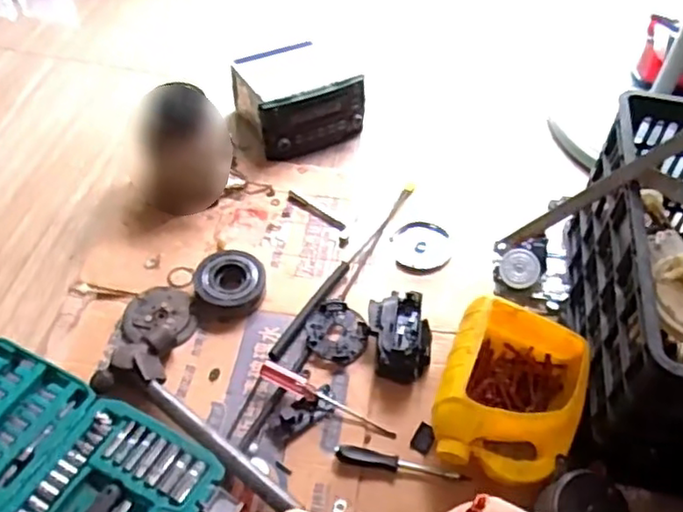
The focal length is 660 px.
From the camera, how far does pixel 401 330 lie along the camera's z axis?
919mm

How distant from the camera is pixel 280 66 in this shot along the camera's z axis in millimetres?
1313

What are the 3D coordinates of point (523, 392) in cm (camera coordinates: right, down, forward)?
(25.3, 18.9, 90.2)

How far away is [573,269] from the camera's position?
107.1 centimetres

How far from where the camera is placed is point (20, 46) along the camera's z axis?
5.144 feet

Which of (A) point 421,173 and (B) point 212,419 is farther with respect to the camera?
(A) point 421,173

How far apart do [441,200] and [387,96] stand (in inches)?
12.76

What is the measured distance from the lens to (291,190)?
1197 millimetres

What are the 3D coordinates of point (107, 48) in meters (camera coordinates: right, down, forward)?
(-0.537, -0.477, 1.557)

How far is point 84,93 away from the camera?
1401mm

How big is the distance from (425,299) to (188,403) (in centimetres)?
38.1

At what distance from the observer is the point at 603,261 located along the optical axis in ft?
3.024

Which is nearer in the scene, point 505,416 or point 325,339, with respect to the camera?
point 505,416

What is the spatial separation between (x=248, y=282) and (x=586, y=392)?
513mm

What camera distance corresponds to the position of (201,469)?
0.818m

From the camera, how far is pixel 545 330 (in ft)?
3.000

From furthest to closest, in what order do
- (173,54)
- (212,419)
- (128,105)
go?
(173,54)
(128,105)
(212,419)

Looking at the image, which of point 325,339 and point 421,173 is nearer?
point 325,339

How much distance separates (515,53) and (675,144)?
2.896 feet

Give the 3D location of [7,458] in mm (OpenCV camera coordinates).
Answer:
(-402, 244, 823)

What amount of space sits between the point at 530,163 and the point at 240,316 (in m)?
0.630

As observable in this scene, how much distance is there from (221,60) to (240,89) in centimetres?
25.1

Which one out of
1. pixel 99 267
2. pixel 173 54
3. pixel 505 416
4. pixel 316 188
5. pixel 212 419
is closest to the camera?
pixel 505 416
